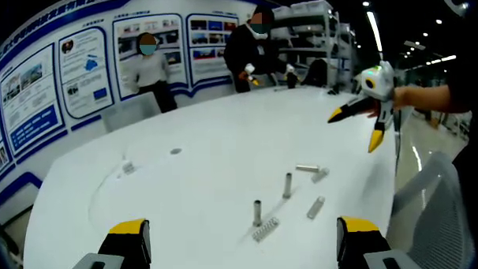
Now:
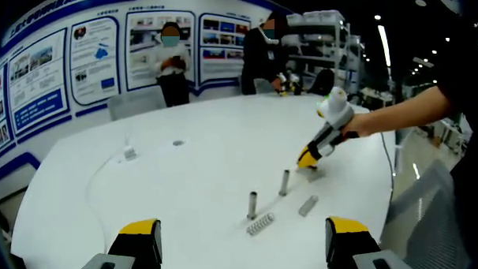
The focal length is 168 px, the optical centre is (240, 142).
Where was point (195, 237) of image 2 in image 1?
[202, 251]
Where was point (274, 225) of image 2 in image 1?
[280, 229]
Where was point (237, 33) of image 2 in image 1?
[225, 31]
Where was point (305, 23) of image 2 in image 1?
[293, 15]
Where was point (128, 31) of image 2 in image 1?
[116, 39]
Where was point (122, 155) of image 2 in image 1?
[121, 170]
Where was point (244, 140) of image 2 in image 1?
[243, 141]
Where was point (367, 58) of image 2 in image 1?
[359, 45]
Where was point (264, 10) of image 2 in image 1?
[251, 5]
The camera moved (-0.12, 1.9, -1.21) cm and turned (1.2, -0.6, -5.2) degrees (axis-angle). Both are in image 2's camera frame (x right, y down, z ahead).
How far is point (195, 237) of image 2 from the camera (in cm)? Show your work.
Same point in image 1: (202, 251)
Lens distortion: too large to triangulate
Depth by eye ≈ 23.2 cm
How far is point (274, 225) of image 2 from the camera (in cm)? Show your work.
Same point in image 1: (280, 229)
Lens distortion: too large to triangulate
Depth by eye ≈ 25.9 cm
